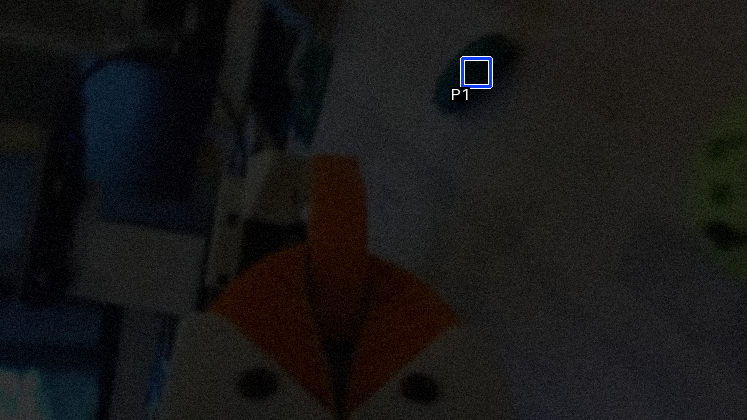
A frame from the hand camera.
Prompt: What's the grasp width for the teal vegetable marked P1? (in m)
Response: roughly 0.04 m

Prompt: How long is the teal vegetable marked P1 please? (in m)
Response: Around 0.08 m, longest side.

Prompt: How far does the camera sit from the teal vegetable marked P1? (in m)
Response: It's roughly 0.42 m from the lens.

